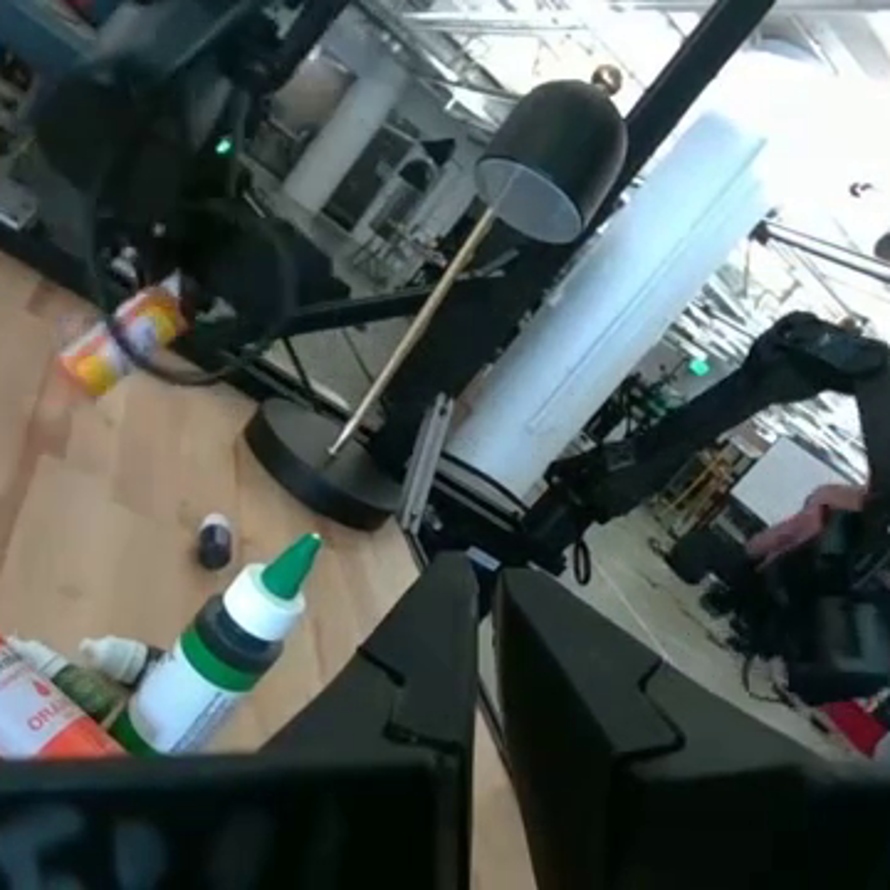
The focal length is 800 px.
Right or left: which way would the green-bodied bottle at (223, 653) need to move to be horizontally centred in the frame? Right.
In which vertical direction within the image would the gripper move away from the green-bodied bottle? Up.
